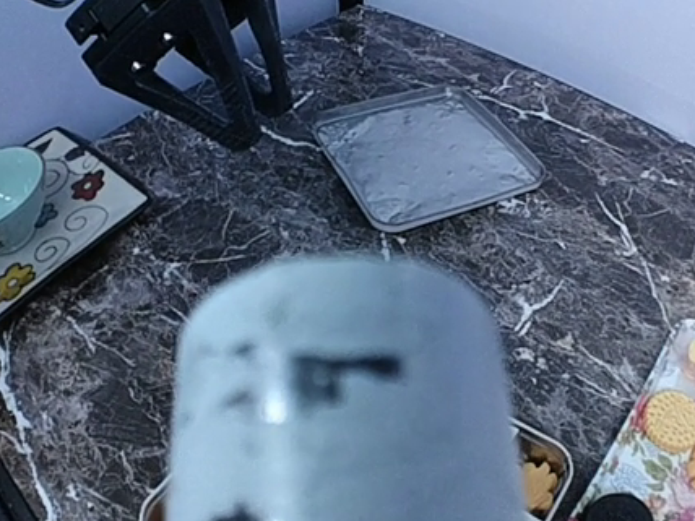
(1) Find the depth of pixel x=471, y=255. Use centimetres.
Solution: 45.8 centimetres.
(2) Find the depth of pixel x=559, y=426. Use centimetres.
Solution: 35.4 centimetres.
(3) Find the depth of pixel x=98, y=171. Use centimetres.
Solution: 51.5 centimetres.
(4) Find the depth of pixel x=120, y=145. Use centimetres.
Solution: 56.9 centimetres.
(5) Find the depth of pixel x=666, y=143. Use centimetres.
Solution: 55.9 centimetres.
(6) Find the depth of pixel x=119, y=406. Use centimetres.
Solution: 36.8 centimetres.
